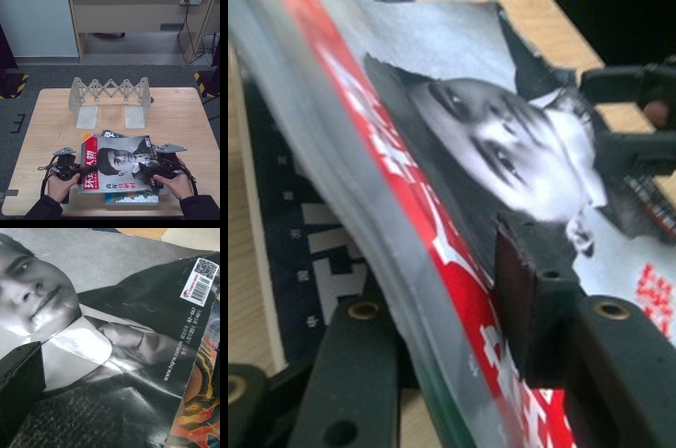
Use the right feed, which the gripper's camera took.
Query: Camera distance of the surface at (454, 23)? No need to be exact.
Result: Approximately 22 cm.
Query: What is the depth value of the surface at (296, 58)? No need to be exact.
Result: Approximately 8 cm.
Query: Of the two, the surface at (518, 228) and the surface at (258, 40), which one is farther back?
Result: The surface at (518, 228).
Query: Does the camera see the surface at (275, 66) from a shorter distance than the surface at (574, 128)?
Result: Yes.
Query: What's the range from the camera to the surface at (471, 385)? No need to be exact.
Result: Approximately 8 cm.
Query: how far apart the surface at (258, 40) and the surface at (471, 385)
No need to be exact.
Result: Approximately 7 cm.
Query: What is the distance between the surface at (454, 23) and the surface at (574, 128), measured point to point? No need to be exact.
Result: Approximately 9 cm.
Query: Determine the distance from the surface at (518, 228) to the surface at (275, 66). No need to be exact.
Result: Approximately 6 cm.
